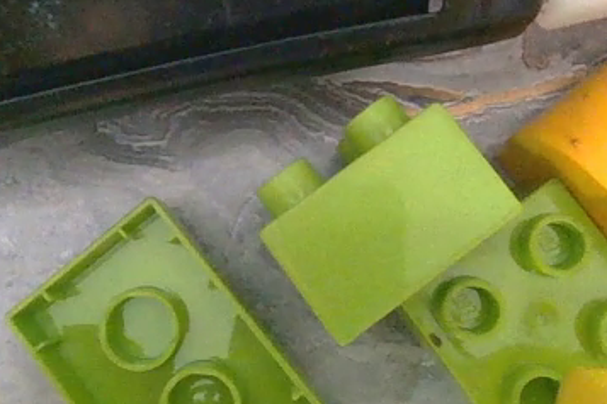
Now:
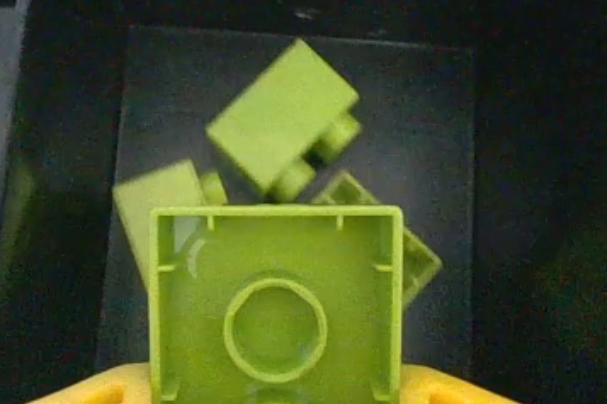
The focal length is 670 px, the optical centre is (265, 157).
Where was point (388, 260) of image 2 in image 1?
moved
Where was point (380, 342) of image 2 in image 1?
moved
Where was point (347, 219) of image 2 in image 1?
moved
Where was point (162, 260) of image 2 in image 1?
moved
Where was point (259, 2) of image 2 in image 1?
out of view
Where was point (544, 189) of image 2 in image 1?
out of view
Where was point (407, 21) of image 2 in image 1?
out of view
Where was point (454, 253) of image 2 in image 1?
out of view
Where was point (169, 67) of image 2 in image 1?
out of view
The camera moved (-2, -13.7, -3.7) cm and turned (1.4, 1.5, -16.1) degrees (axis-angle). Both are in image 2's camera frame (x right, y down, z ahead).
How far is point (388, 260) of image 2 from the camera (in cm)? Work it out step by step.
In image 1: it moved, so can't triangulate
Depth: about 8.5 cm
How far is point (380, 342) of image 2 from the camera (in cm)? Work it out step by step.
In image 1: it moved, so can't triangulate
Depth: about 8.5 cm
